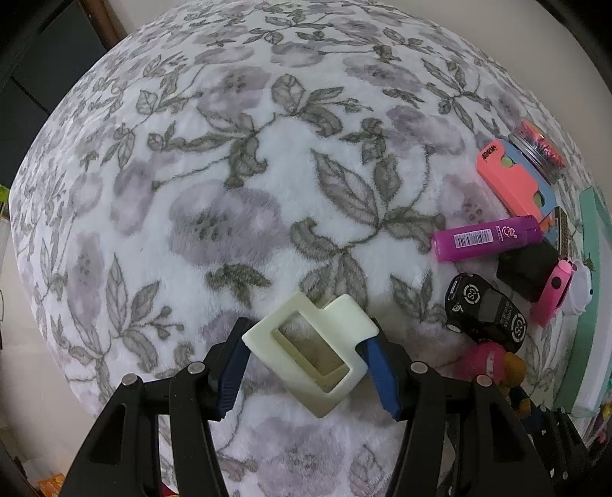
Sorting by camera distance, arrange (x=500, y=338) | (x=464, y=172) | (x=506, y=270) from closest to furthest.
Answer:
(x=500, y=338), (x=506, y=270), (x=464, y=172)

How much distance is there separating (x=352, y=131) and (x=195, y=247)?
125 mm

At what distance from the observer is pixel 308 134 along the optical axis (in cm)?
13.8

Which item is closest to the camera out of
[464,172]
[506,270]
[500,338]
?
[500,338]

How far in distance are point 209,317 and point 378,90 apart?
20.6cm

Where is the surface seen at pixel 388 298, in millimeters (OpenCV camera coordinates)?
(46, 20, 122)

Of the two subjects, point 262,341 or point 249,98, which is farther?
point 249,98

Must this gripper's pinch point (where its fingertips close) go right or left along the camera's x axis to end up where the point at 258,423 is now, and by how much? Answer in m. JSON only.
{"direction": "left", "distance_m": 0.027}

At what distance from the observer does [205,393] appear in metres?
0.069

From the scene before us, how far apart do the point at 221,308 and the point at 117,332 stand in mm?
86

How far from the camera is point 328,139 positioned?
0.450 ft

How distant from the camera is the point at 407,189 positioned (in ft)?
0.433

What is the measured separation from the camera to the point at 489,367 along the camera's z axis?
0.087 m

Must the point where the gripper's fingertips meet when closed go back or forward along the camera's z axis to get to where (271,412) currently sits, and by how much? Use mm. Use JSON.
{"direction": "back", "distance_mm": 19}

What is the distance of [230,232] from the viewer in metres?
0.127

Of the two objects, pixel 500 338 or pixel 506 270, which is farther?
pixel 506 270

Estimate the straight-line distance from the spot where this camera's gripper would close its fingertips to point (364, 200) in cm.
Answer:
7.9

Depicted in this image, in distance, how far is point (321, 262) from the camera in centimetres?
12.5

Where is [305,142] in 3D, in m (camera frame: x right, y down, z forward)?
(0.001, -0.078, 0.137)

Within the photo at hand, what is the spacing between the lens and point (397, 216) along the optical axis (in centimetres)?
12.9

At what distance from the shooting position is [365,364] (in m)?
0.101

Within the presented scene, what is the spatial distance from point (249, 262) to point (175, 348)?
0.069 metres

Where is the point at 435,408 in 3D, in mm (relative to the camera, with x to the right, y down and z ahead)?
(40, 44, 53)

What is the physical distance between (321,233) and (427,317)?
79mm

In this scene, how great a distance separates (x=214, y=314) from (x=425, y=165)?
0.163 meters

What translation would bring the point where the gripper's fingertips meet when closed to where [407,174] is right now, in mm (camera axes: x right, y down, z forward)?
(66, -91, 3)

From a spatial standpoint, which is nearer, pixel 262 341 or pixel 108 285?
pixel 262 341
